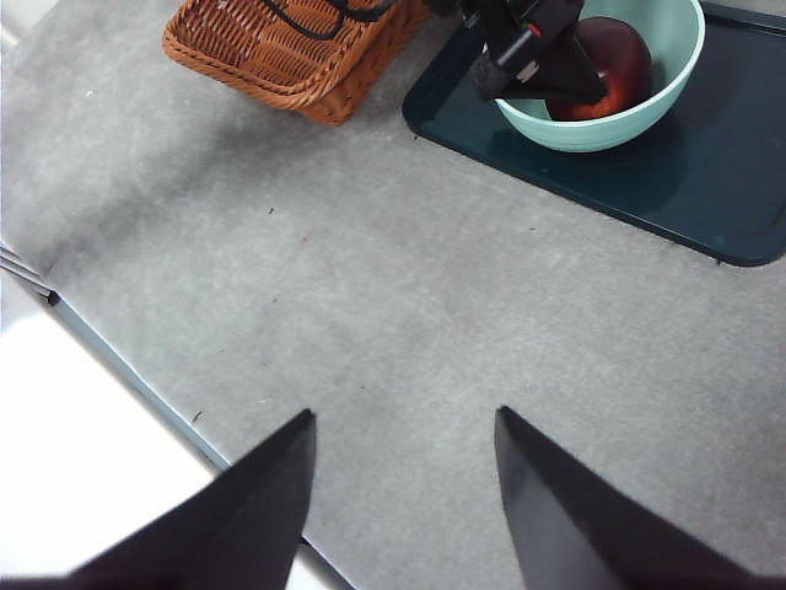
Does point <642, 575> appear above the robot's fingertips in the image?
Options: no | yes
no
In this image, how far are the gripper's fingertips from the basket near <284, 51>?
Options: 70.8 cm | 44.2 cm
44.2 cm
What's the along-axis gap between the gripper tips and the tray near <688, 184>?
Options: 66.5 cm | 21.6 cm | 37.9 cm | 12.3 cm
21.6 cm
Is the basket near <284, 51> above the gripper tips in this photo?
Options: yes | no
yes
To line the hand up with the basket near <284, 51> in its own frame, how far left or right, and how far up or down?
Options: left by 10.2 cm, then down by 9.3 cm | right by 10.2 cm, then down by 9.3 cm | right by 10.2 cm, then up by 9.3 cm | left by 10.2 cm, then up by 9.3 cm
left by 10.2 cm, then up by 9.3 cm
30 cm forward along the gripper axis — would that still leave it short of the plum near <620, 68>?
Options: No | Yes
No
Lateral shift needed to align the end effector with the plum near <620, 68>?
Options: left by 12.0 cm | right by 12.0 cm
right by 12.0 cm
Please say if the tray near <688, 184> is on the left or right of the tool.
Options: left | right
right
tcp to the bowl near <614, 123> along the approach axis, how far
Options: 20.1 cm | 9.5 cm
20.1 cm
